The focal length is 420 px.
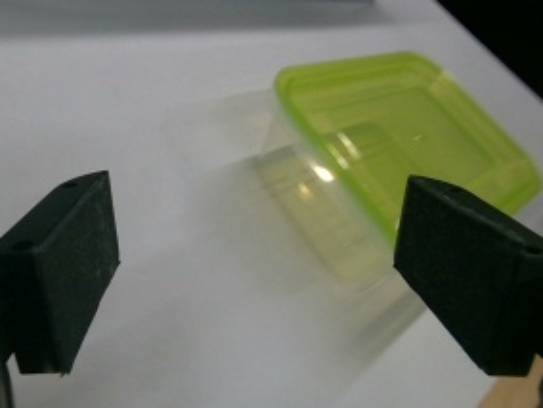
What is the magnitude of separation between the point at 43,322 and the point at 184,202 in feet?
0.40

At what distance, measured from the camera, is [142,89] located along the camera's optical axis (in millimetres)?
216

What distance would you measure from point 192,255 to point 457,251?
0.11m

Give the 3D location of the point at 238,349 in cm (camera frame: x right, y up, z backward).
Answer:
(-1.3, -5.6, -15.8)

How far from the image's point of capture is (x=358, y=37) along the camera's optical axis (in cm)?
37.5

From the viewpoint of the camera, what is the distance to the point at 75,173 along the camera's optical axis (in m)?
0.17

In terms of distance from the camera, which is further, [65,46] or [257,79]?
[257,79]

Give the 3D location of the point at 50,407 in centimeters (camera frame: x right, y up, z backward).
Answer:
(-6.7, -6.1, -11.8)

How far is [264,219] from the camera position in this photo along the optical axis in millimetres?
205

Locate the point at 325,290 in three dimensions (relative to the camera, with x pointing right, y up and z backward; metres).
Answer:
(0.025, -0.040, -0.197)

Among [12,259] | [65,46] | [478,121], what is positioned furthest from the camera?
[478,121]

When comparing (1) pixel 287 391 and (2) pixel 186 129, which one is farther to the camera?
(2) pixel 186 129

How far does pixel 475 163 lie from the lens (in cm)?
23.4

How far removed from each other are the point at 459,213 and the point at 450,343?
5.97 inches

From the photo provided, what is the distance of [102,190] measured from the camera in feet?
0.30

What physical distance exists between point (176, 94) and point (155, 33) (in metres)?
0.05

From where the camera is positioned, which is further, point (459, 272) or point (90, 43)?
point (90, 43)

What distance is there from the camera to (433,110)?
9.80 inches

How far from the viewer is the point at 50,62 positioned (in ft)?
0.65

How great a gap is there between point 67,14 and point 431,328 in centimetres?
25.6

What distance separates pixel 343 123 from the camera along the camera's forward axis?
0.20 metres

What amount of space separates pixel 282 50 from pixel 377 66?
3.49 inches

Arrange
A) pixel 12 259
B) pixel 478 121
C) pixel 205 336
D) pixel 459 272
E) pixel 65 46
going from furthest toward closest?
pixel 478 121 → pixel 65 46 → pixel 205 336 → pixel 459 272 → pixel 12 259
